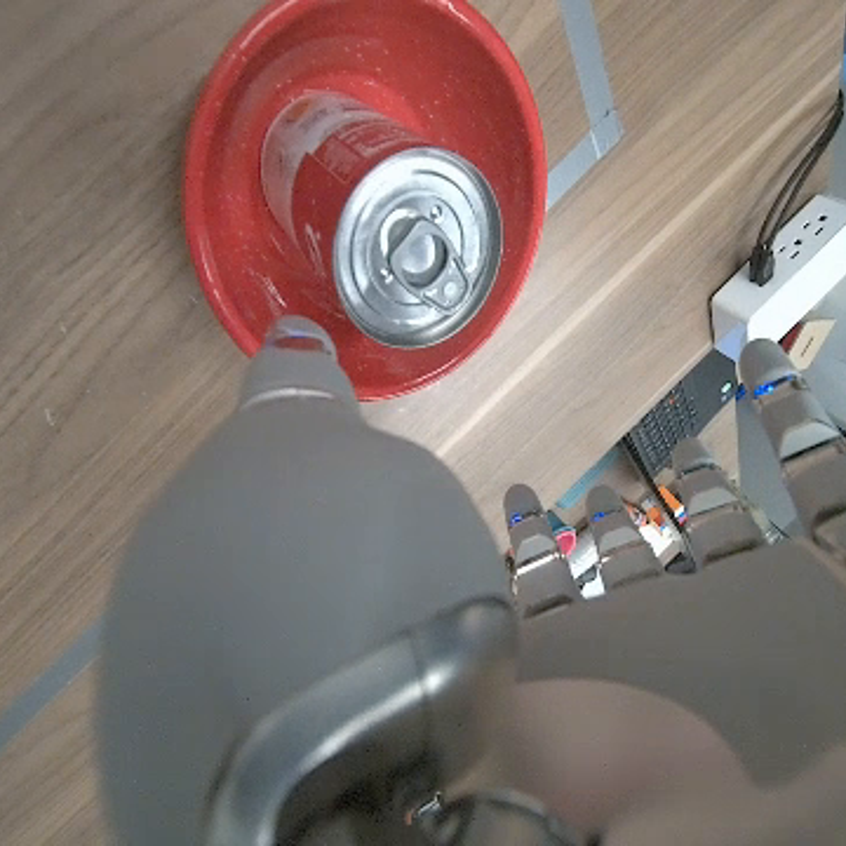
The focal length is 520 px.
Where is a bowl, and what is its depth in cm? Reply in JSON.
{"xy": [492, 113], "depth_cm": 24.2}
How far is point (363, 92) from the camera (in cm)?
23.6
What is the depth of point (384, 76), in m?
0.237
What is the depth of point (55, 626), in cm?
30.3
